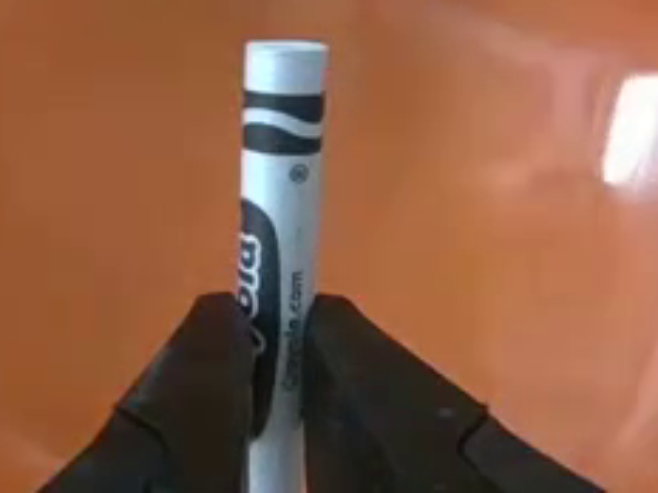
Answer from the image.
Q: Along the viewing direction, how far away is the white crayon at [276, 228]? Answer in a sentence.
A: It's roughly 99mm from the lens.
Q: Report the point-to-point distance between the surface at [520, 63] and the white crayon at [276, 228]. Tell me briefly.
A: Somewhere around 116mm.
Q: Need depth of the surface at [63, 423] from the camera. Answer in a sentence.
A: The surface at [63, 423] sits about 216mm away.
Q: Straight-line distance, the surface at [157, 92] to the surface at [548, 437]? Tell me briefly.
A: Looks like 115mm.
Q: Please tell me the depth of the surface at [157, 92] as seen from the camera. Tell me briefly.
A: About 203mm.
